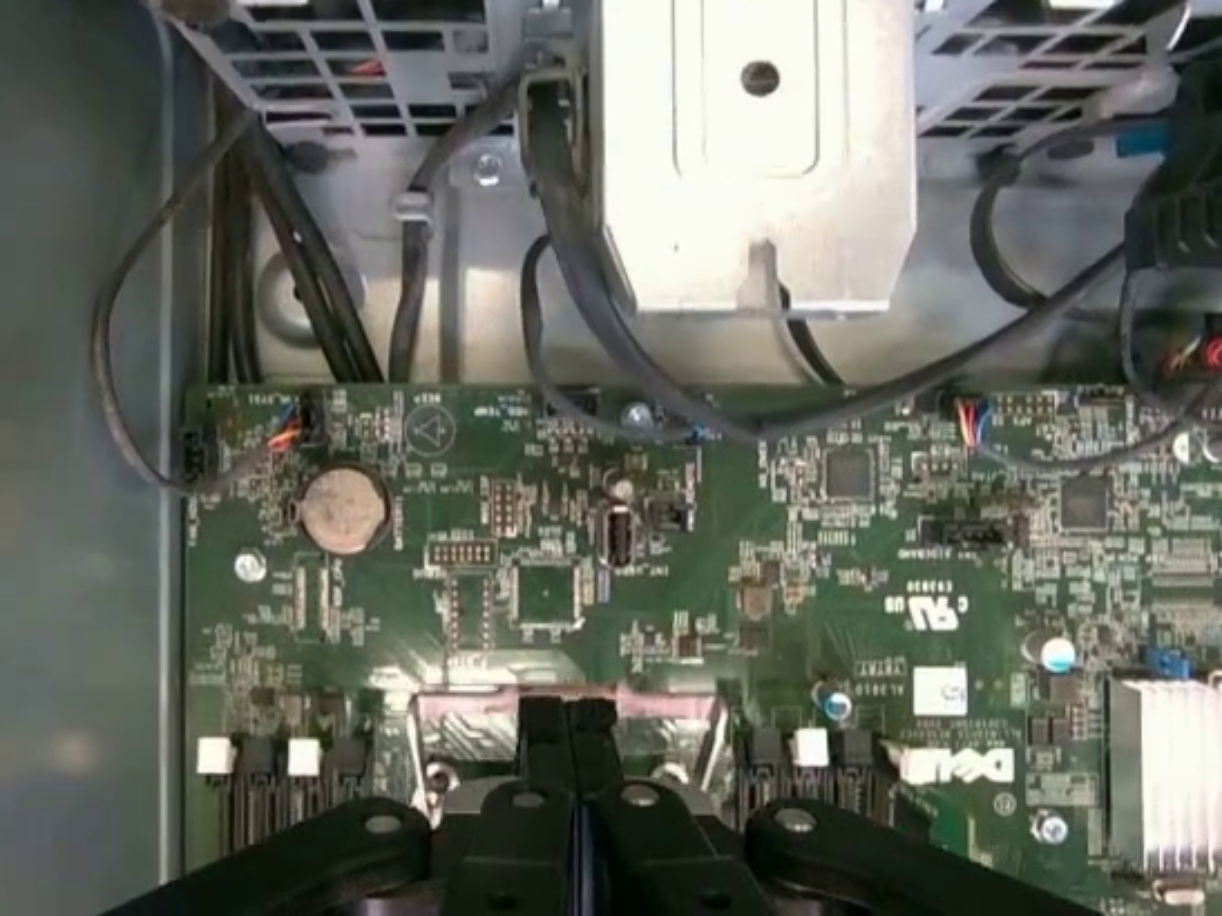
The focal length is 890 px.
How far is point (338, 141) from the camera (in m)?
0.226
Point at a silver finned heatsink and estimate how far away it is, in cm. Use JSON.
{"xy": [1169, 724], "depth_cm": 20.5}
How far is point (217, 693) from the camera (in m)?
0.215
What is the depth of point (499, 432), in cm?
21.6
